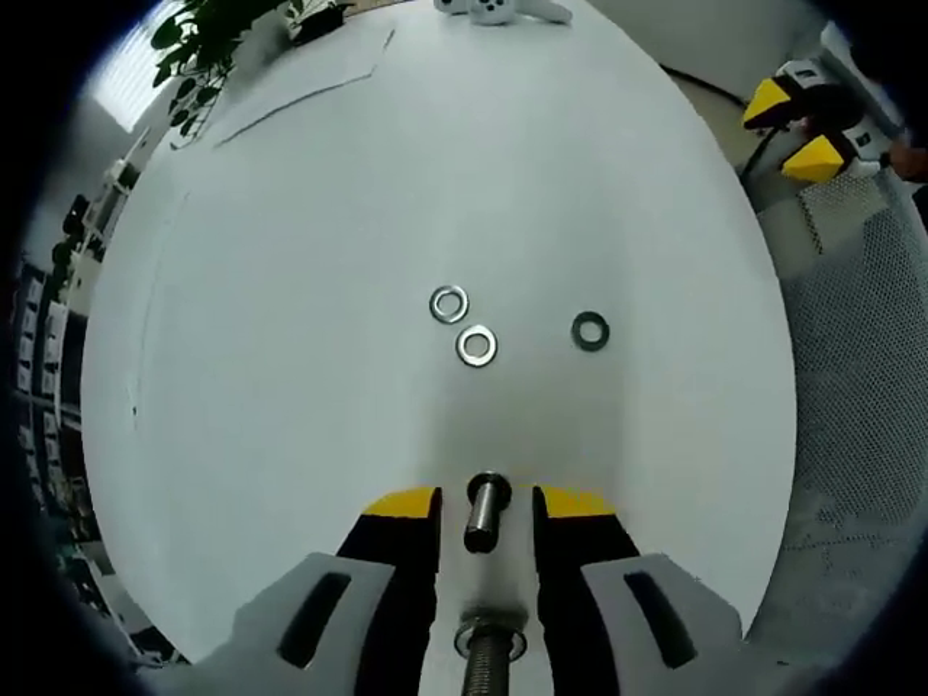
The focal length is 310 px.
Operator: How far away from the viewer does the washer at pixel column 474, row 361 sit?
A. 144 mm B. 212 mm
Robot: A
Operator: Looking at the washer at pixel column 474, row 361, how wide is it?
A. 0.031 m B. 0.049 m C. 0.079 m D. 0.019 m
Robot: D
